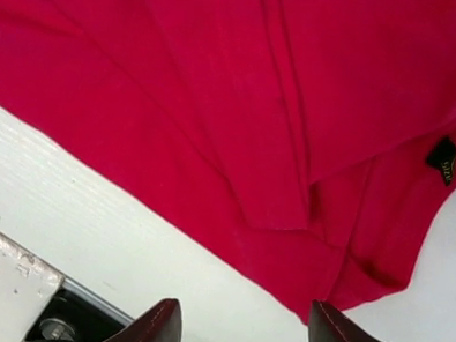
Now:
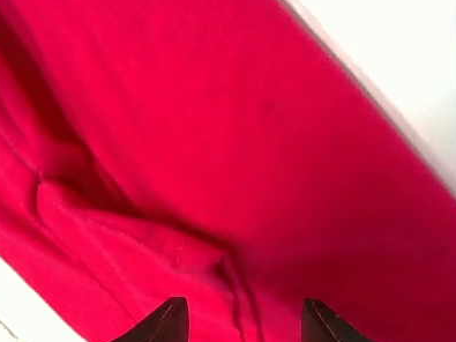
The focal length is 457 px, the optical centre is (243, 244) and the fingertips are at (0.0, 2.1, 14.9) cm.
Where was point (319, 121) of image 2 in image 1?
out of view
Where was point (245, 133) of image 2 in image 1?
out of view
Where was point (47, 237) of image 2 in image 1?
[46, 20]
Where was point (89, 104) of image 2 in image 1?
out of view
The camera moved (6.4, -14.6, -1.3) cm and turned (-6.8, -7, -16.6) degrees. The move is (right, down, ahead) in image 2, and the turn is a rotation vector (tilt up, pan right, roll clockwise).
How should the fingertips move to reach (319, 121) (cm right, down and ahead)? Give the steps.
In image 1: out of view, so can't triangulate
Depth by eye ≈ 13.1 cm
Right of the camera = (x - centre x) · depth / focal length = (319 - 243) · 13.1 / 457 = 2.2 cm
Down from the camera = (y - centre y) · depth / focal length = (121 - 244) · 13.1 / 457 = -3.5 cm
From the fingertips = (right, down, depth) - fingertips = (2.2, -3.5, 13.1) - (0.0, 2.1, 14.9) = (2.2, -5.6, -1.8) cm
Between the fingers? no
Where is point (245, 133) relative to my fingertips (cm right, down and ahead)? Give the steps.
In image 1: out of view, so can't triangulate
Depth by eye ≈ 14.3 cm
Right of the camera = (x - centre x) · depth / focal length = (245 - 243) · 14.3 / 457 = 0.1 cm
Down from the camera = (y - centre y) · depth / focal length = (133 - 244) · 14.3 / 457 = -3.5 cm
From the fingertips = (right, down, depth) - fingertips = (0.1, -3.5, 14.3) - (0.0, 2.1, 14.9) = (0.1, -5.6, -0.6) cm
Between the fingers? no
